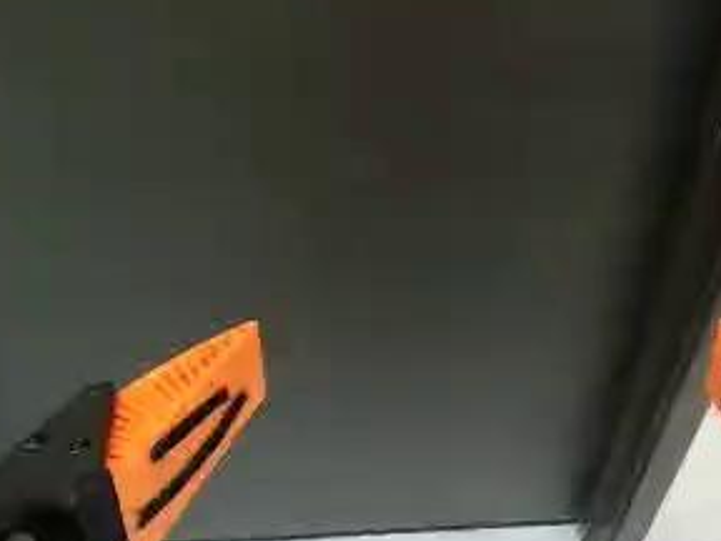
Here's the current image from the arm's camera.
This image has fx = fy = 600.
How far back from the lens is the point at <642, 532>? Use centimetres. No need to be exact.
~74 centimeters

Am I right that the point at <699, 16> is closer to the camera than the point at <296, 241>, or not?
yep

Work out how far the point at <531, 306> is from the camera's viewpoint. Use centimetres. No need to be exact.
~56 centimeters

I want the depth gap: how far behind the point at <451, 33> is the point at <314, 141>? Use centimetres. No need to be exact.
~7 centimeters

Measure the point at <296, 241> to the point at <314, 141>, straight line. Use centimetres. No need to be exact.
~11 centimeters

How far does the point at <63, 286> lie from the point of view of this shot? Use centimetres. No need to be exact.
~60 centimeters

